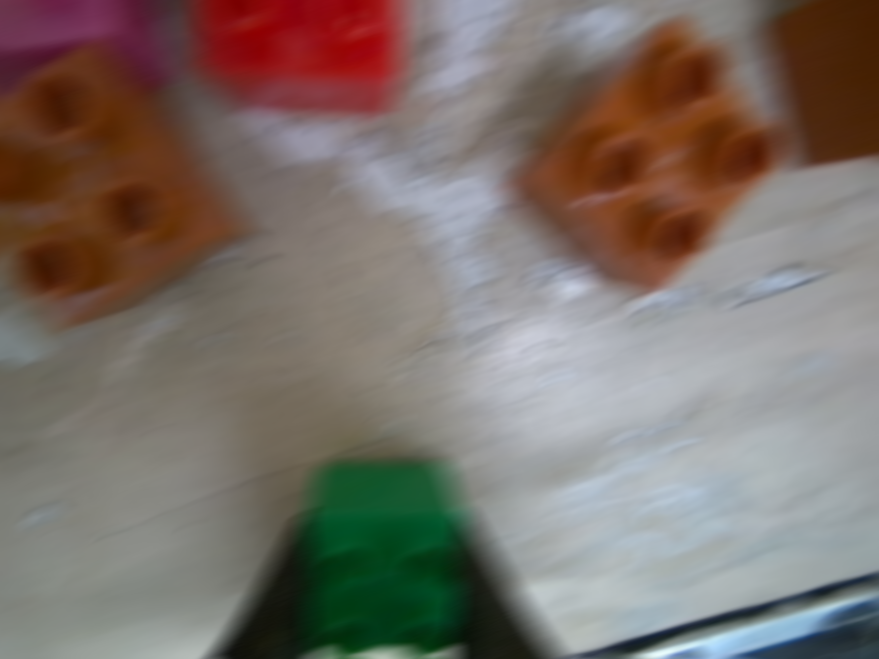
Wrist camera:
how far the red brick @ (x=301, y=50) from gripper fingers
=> approx 9.9 cm
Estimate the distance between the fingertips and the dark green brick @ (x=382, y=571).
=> 1.8 cm, roughly.
